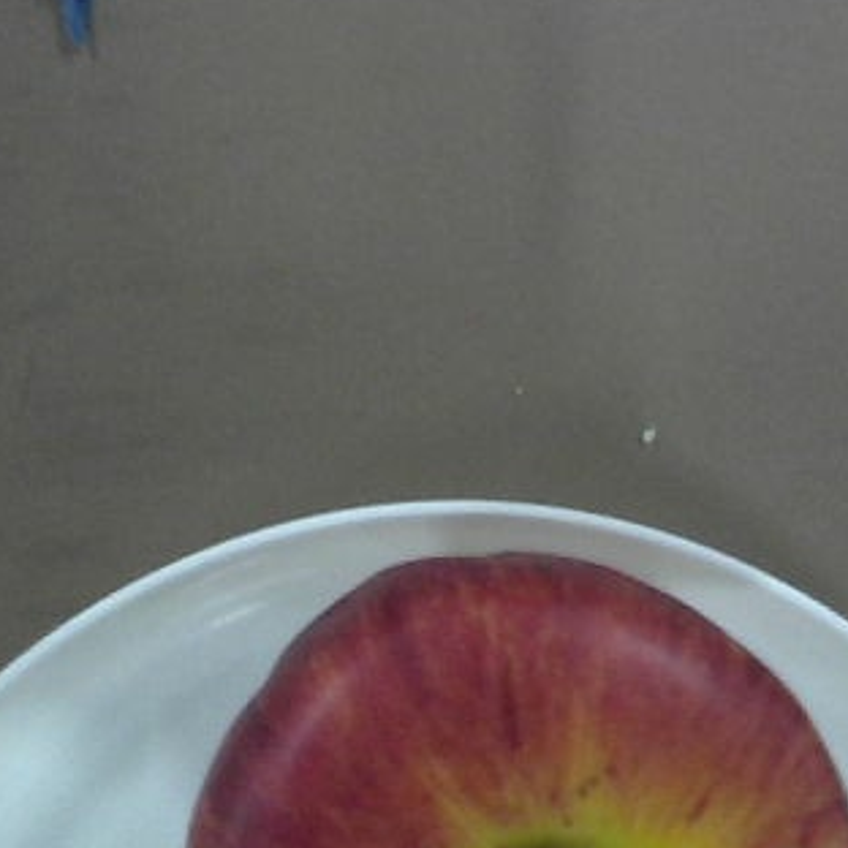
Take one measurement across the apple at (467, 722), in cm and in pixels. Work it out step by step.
Physical span ≈ 6.8 cm
Edges: (235, 722), (808, 722)
Span in pixels = 808 − 235 = 573 px
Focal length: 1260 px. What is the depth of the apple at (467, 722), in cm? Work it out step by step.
Distance = focal length × physical span / span in pixels = 1260 × 6.8 / 573 = 15.0 cm
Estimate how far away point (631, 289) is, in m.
0.19
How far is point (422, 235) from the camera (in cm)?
19.1
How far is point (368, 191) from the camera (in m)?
0.19
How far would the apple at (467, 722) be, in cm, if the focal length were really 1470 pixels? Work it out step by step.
Distance = focal length × physical span / span in pixels = 1470 × 6.8 / 573 = 17.4 cm
